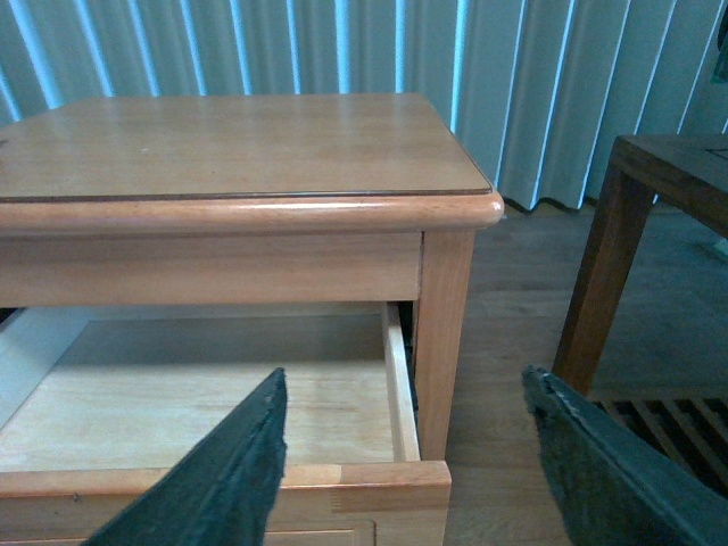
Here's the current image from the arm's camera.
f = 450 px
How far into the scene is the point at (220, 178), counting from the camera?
The camera is 334 mm from the point at (220, 178).
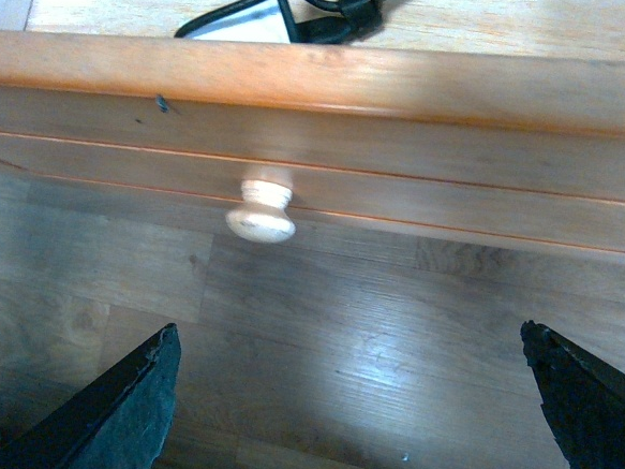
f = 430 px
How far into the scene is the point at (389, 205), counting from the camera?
The camera is 152 mm from the point at (389, 205).
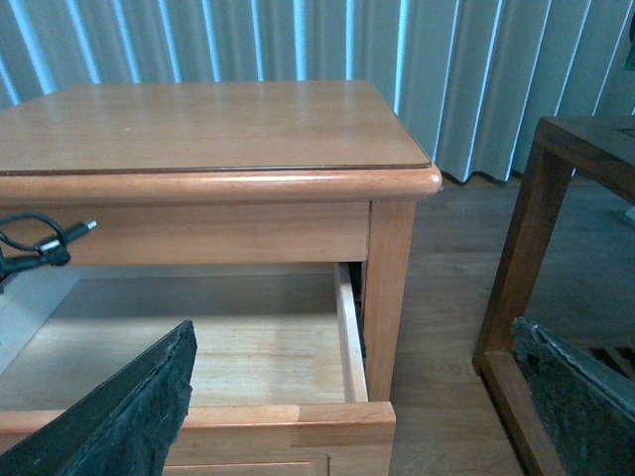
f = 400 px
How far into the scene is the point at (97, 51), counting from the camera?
The camera is 1154 mm from the point at (97, 51).
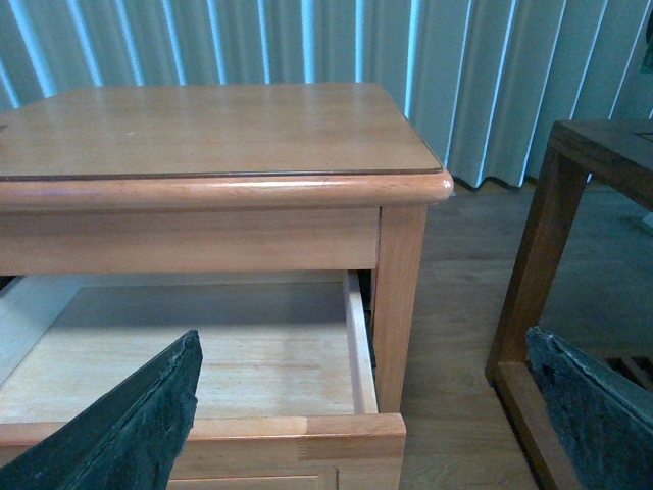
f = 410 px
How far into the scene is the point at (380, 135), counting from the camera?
The camera is 396 mm from the point at (380, 135).
